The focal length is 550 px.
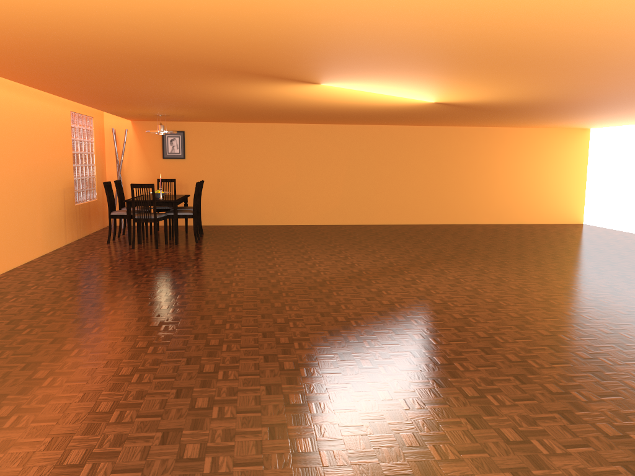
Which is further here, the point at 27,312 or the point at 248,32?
the point at 27,312

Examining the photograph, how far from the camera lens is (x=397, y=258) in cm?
628

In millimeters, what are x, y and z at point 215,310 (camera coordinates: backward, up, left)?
(-4002, -530, 742)

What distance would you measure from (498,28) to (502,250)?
4668 millimetres

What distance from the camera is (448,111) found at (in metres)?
6.77

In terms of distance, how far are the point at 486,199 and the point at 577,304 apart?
5734 millimetres

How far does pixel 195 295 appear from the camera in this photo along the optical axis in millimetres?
4458

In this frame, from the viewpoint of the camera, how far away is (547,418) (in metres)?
2.36

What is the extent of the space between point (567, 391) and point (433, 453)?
96 cm

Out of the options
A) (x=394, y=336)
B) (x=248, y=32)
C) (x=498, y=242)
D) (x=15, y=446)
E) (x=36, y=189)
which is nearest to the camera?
(x=15, y=446)

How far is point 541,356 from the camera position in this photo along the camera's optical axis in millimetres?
3112

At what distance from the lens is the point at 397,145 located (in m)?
9.50

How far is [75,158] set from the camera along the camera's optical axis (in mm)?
7471

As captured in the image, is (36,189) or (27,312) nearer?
(27,312)

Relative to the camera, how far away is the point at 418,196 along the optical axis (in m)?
9.66

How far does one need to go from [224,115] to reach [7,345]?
511cm

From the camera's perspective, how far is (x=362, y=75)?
4068mm

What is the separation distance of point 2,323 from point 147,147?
5.78 metres

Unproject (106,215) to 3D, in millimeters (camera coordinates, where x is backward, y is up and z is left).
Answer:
(-8979, 359, 3448)

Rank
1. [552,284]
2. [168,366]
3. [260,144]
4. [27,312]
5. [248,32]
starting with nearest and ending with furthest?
[248,32], [168,366], [27,312], [552,284], [260,144]

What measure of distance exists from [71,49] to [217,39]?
3.14ft

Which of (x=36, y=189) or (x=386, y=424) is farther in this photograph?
(x=36, y=189)

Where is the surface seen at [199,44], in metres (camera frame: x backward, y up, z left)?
(-3.03, 1.07, 0.65)
